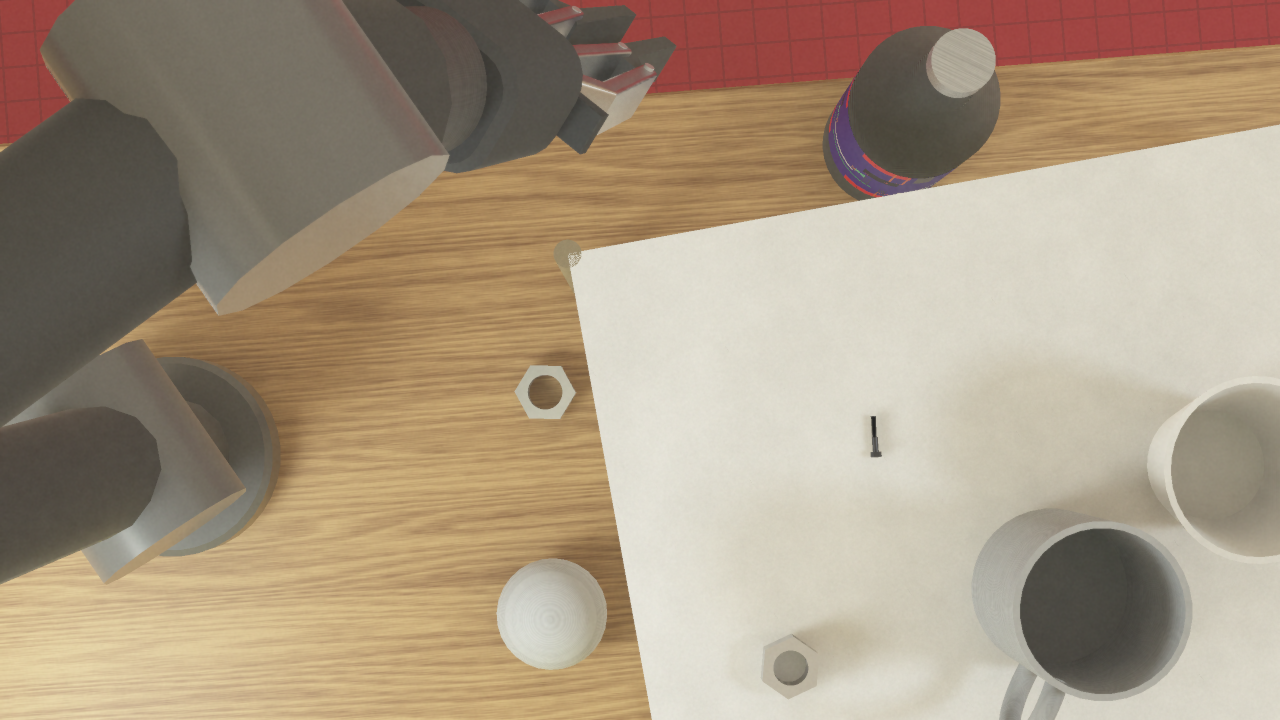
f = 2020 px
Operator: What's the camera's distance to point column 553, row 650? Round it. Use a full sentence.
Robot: The distance from the camera to point column 553, row 650 is 46 inches.
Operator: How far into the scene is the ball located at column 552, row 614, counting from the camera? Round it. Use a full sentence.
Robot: The ball located at column 552, row 614 appears at a camera distance of 46 inches.
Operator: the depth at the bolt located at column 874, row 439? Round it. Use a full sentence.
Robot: The scene depth at the bolt located at column 874, row 439 is 38 inches.
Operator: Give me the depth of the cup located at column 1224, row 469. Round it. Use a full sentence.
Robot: The distance from the camera to the cup located at column 1224, row 469 is 38 inches.
